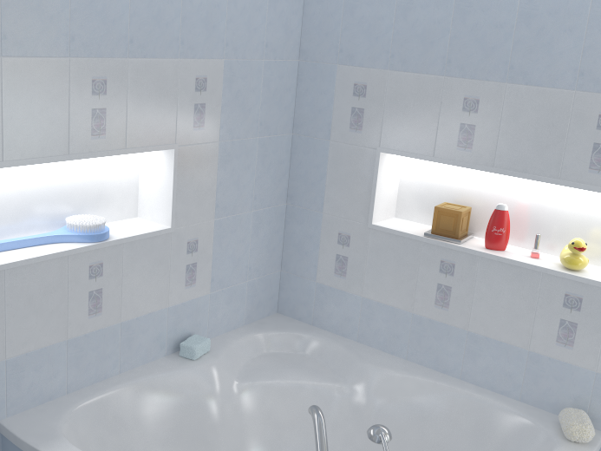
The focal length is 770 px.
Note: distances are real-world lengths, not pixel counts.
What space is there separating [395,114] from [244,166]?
68 cm

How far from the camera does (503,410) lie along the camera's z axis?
10.1 ft

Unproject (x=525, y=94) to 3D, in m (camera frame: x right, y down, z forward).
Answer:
(0.83, -0.48, 2.90)

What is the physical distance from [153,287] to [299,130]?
40.5 inches

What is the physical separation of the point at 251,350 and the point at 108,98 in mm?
1376

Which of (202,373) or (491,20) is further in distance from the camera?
(202,373)

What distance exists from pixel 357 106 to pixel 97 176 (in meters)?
1.15

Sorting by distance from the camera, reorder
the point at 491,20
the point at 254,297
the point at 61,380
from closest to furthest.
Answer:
the point at 61,380, the point at 491,20, the point at 254,297

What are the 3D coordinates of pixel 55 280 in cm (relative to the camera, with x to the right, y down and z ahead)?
(-85, 19, 263)

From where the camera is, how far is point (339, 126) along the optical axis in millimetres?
3404

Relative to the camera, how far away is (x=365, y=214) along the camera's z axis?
11.1ft

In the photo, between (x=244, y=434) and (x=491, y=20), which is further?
(x=244, y=434)

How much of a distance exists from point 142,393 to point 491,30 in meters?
1.92

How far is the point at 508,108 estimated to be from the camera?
2950 millimetres

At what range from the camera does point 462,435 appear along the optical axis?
3.12 m

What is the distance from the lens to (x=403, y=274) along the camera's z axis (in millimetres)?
3328

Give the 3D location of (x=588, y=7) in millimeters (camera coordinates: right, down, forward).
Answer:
(990, -752, 2730)

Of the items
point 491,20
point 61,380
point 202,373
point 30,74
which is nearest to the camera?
point 30,74

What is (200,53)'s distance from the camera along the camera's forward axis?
2963mm

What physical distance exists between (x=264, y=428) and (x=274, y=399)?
0.12 meters

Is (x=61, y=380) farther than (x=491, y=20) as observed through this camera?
No

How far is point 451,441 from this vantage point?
3138mm

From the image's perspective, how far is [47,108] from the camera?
2.45 m
